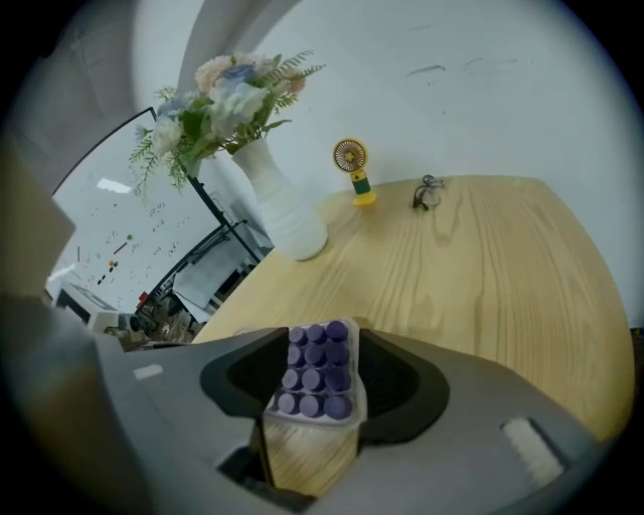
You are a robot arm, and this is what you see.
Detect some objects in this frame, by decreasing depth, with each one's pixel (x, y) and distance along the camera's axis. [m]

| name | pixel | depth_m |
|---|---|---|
| yellow handheld fan | [350, 156] | 0.284 |
| eyeglasses | [425, 195] | 0.240 |
| white vase | [291, 222] | 0.216 |

